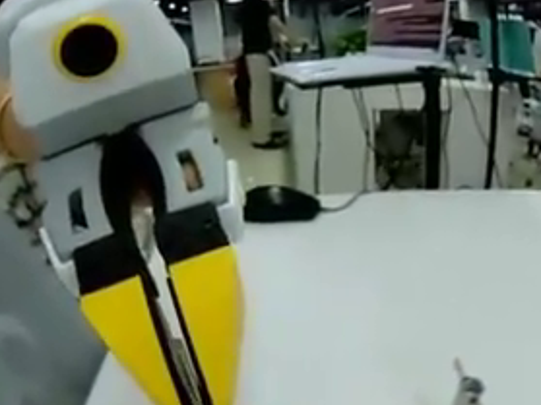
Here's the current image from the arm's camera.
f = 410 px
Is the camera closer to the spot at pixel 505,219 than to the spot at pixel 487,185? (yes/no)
yes

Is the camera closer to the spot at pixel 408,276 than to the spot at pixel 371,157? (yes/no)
yes

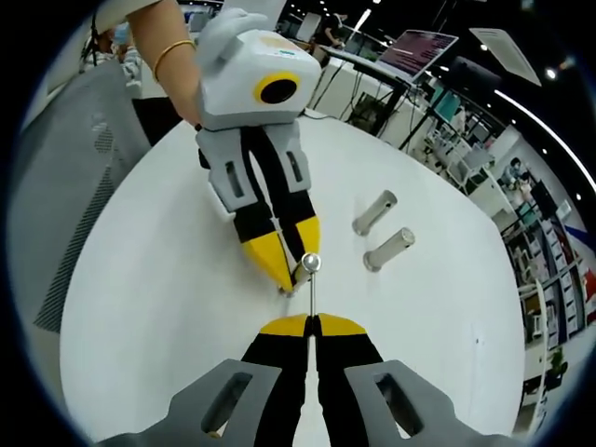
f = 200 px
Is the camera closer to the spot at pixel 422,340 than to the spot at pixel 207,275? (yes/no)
no

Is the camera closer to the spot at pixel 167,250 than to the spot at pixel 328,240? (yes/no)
yes

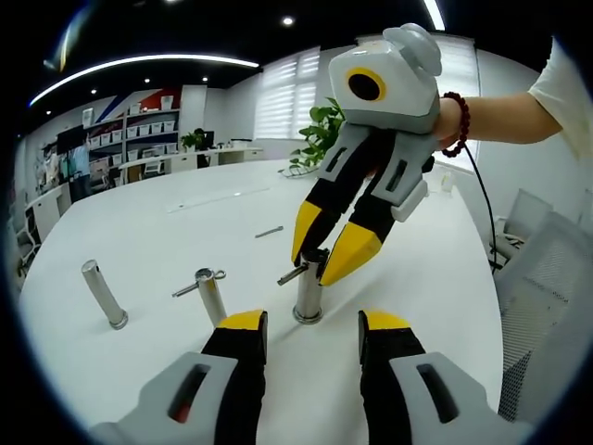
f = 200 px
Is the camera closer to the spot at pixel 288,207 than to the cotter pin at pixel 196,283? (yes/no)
no

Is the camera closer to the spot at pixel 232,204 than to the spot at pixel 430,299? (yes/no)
no

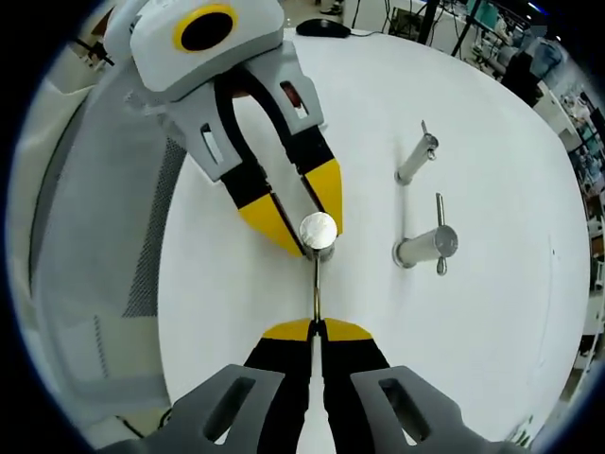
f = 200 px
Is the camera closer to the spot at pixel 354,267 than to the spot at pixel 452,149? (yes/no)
yes

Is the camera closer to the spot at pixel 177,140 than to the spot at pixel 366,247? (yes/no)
no

